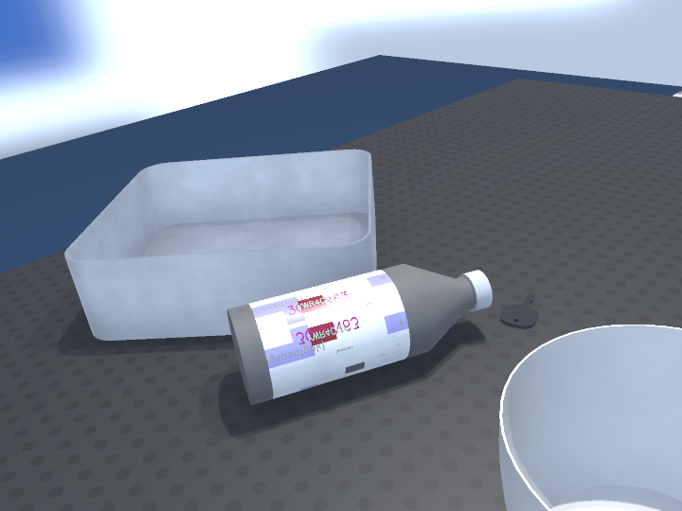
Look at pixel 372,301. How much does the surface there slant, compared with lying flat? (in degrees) 33°
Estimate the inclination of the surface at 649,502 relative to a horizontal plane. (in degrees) 0°
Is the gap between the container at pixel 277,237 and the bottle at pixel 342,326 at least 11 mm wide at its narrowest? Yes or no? No
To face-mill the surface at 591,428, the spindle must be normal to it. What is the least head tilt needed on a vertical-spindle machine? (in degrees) 75°
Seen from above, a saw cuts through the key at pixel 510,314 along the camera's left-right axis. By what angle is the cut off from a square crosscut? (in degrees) 36°
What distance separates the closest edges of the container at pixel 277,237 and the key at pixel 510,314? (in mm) 101 mm
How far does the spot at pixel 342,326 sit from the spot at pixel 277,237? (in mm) 264 mm
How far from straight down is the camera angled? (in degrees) 61°
